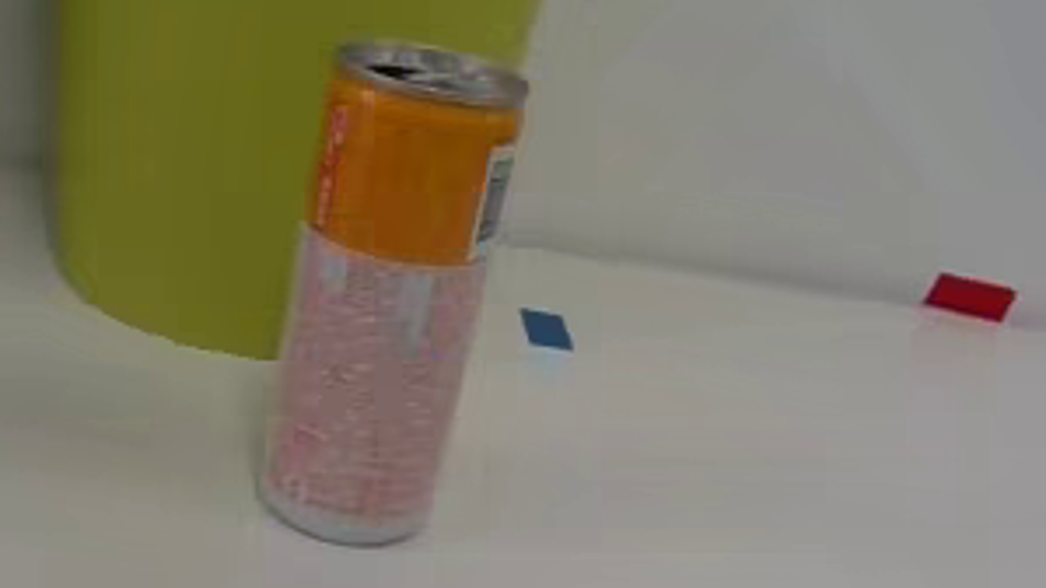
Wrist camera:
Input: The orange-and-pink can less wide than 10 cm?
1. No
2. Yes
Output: 2
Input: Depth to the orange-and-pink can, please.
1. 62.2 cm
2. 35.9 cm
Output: 2
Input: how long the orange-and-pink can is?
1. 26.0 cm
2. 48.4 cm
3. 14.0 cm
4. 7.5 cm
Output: 3
